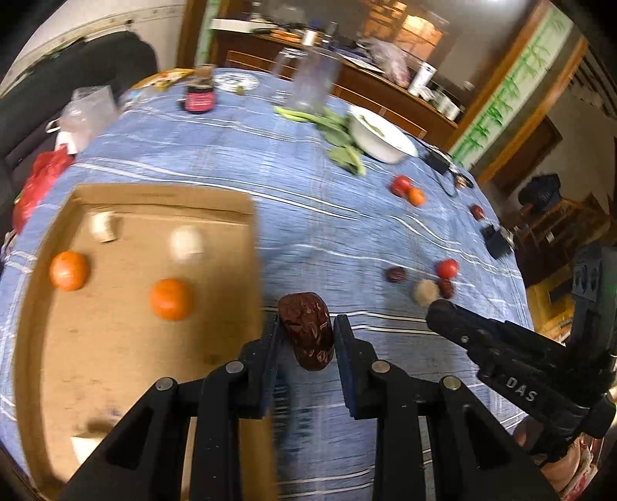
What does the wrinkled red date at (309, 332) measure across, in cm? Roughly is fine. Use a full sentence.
Measured across, the wrinkled red date at (309, 332) comes to 2 centimetres.
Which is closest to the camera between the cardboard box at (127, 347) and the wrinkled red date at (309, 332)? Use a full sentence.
Out of the cardboard box at (127, 347) and the wrinkled red date at (309, 332), closest to the camera is the wrinkled red date.
